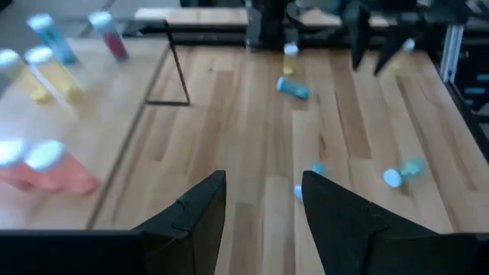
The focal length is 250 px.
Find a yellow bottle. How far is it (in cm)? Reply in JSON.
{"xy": [41, 59], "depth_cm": 26.9}
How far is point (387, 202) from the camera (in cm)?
36.9
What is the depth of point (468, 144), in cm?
42.2
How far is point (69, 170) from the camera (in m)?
0.21
